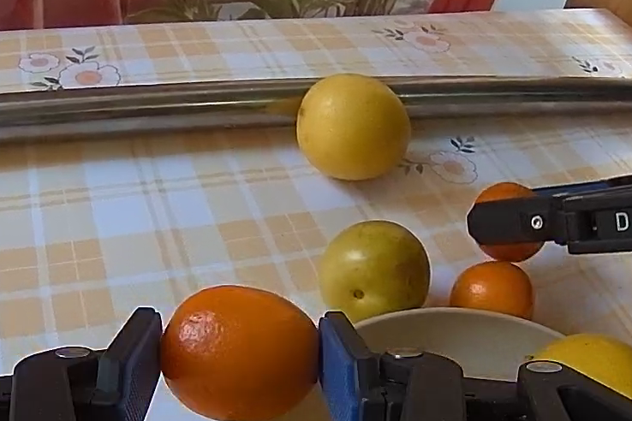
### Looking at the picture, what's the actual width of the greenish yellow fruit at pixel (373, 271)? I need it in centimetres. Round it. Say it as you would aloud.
five centimetres

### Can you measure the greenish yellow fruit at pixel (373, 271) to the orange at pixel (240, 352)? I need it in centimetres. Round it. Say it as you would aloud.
thirteen centimetres

